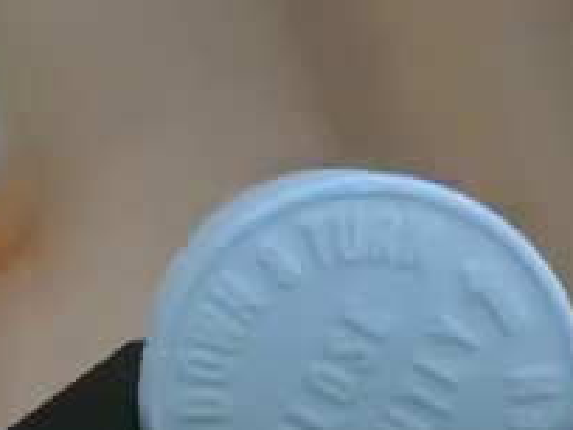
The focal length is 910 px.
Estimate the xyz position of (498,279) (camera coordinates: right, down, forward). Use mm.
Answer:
(20, 6, 88)

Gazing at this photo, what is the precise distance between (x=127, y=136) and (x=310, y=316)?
196 millimetres

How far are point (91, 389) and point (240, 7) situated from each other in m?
0.211

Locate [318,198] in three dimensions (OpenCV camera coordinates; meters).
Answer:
(0.003, -0.002, 0.088)

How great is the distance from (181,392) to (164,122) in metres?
0.197

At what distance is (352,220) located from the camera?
88 mm

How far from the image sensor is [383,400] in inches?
3.39

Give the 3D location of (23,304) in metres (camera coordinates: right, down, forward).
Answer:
(-0.075, 0.026, 0.260)

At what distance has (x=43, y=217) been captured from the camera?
10.46 inches

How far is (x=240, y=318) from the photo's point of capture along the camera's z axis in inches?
3.37

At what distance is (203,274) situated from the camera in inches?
3.38

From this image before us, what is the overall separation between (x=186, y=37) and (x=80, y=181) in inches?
2.16

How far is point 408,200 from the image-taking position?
8.9cm

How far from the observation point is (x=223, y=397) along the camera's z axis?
3.34 inches

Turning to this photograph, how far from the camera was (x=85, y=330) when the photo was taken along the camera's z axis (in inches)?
10.23

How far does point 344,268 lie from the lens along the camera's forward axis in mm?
87

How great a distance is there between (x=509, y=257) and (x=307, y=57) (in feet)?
0.658
